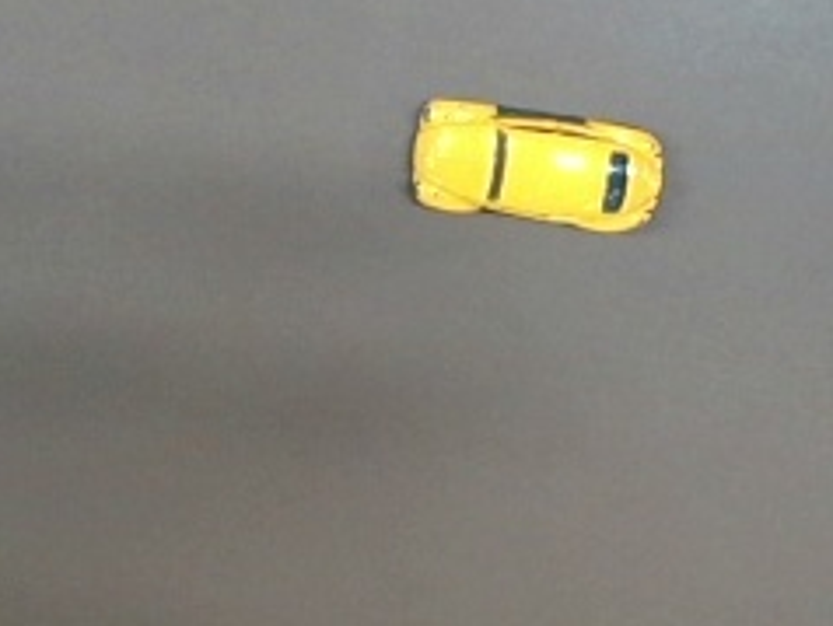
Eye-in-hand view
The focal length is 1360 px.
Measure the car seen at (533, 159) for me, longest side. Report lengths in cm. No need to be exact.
about 11 cm
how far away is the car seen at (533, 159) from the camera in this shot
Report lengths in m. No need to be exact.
about 0.55 m
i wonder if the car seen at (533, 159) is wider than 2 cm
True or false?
true
